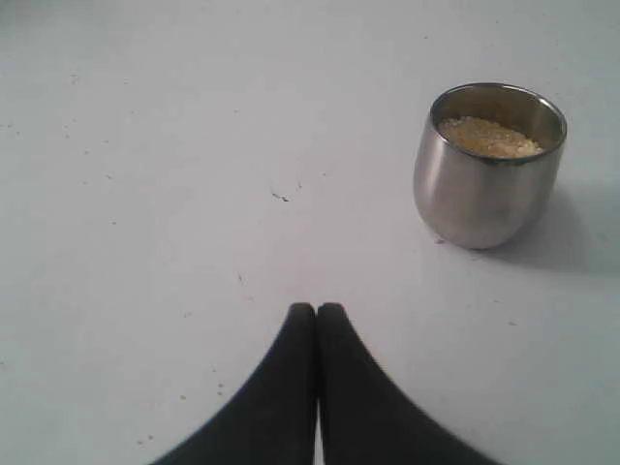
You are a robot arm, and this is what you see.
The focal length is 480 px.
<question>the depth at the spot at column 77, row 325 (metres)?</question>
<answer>0.255</answer>
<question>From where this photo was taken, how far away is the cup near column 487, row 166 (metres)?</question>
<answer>0.222</answer>
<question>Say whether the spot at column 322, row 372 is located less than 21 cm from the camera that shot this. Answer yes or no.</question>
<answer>yes</answer>
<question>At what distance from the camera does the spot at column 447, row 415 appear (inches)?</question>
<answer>8.4</answer>
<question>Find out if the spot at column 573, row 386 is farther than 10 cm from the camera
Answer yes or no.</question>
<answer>yes</answer>
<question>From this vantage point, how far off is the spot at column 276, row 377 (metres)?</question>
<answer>0.082</answer>
